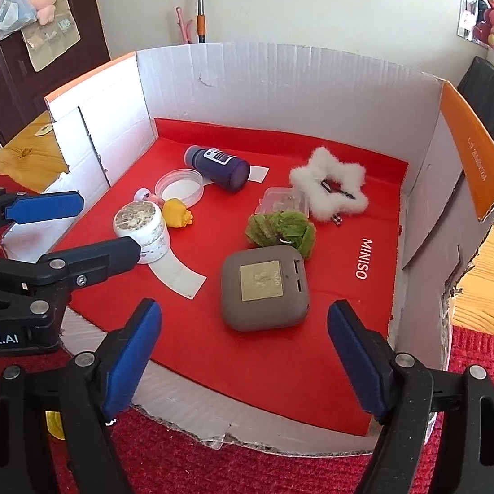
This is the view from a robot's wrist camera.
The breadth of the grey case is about 5 centimetres.
